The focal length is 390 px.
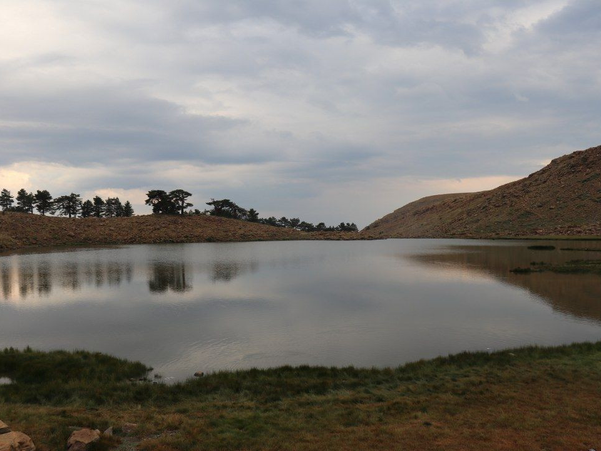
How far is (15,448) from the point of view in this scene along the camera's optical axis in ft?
26.7

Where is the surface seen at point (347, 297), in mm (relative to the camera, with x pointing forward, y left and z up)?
(30538, -3626, -5691)

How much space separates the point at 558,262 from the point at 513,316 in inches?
1302

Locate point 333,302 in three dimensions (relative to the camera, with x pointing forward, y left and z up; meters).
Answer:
(28.63, -2.39, -5.71)

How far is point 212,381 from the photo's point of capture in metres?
14.1

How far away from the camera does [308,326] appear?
22.1m

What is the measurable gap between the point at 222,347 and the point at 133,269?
34.4 meters

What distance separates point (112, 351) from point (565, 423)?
56.8 feet

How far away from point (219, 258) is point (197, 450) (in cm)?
5807

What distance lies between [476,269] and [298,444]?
44.5m

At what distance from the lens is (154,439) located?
31.3 feet

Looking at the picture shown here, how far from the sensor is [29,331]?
68.7 feet

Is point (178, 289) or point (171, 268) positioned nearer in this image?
point (178, 289)

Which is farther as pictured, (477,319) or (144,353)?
(477,319)

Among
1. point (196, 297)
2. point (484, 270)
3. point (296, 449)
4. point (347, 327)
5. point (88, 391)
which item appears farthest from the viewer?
point (484, 270)

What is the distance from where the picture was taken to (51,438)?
366 inches

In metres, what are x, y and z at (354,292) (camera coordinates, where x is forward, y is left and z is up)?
(32.77, -4.47, -5.68)

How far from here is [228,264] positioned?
56645 mm

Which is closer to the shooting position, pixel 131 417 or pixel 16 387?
pixel 131 417

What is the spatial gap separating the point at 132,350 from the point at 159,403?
20.9 ft

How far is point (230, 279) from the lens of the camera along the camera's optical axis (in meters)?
41.0

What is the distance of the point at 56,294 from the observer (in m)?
31.4

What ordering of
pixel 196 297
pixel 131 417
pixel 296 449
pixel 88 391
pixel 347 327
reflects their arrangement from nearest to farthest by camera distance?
pixel 296 449, pixel 131 417, pixel 88 391, pixel 347 327, pixel 196 297
